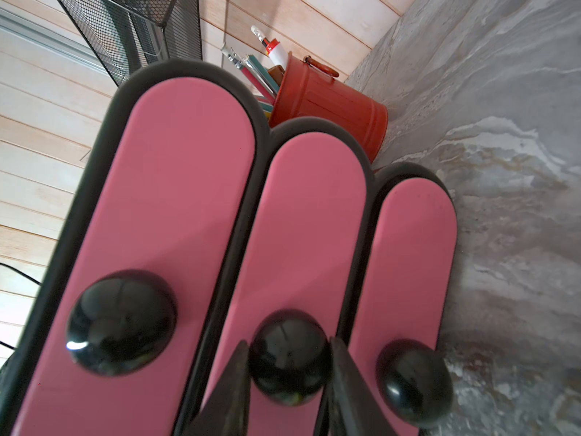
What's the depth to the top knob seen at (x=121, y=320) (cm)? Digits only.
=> 7.9
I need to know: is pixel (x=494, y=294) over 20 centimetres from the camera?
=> Nope
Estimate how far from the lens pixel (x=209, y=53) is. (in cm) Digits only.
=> 54.4
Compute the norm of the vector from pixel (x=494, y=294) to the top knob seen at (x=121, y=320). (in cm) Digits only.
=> 15.8
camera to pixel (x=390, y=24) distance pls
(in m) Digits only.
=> 0.350
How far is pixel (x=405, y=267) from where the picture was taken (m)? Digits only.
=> 0.120
